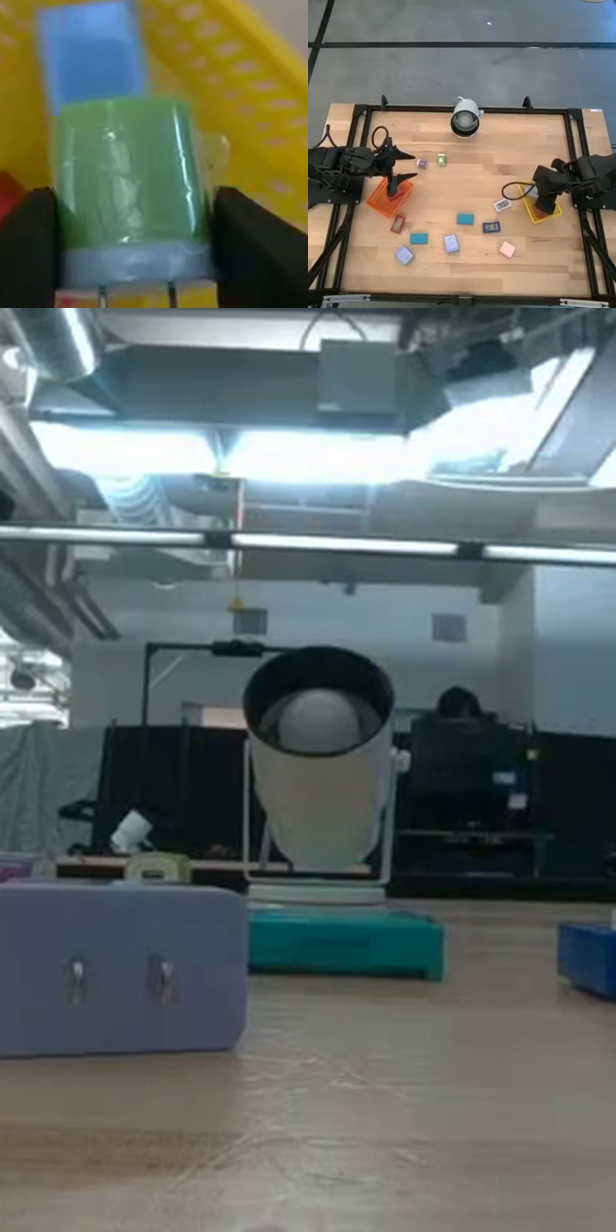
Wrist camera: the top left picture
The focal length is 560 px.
### distance from camera to the point at (x=123, y=158)? A rough figure will do.
4in

### I want to know how far the point at (x=35, y=130) is from the camera. A rough figure will do.
7in

### Checking: how far is the point at (x=206, y=181) from my camera right now? A rough figure will do.
4in

### Estimate the distance that separates the green plug-in block at pixel (x=126, y=191) and the yellow tray at pixel (x=305, y=141). A rough figure will do.
3in

